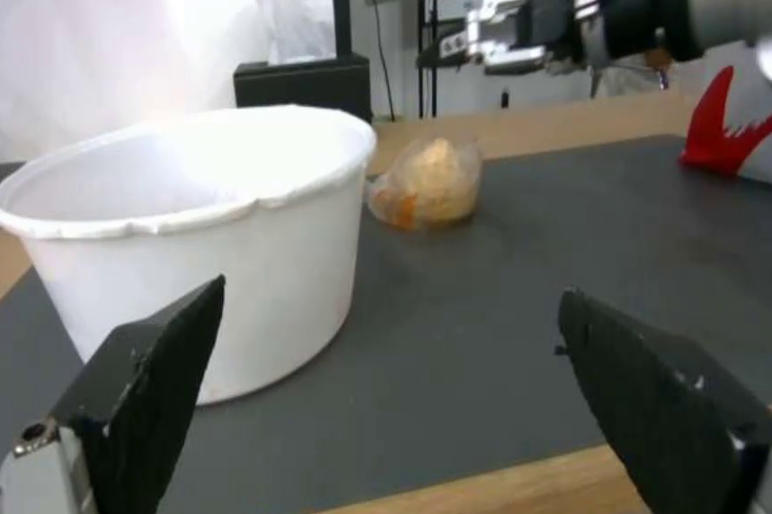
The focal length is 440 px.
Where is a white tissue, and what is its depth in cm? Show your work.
Location: (295, 7)
Endpoints: (265, 22), (332, 16)
Apparent span = √((332 - 265)² + (22 - 16)²) = 67 px
Physical span ≈ 10.1 cm
Depth = focal length · physical span / apparent span = 440 · 10.1 / 67 = 66.3 cm
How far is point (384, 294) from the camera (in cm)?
32.3
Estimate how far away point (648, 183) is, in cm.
46.2
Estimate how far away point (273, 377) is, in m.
0.251
